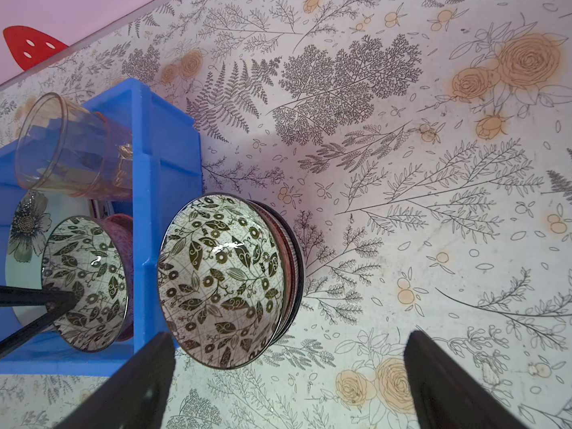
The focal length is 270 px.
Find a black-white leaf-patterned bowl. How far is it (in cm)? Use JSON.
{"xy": [231, 256], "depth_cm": 23.2}
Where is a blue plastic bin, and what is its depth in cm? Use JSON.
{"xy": [166, 139], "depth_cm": 27.9}
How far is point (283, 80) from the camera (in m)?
0.309
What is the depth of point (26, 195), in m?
0.401
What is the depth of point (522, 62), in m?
0.220
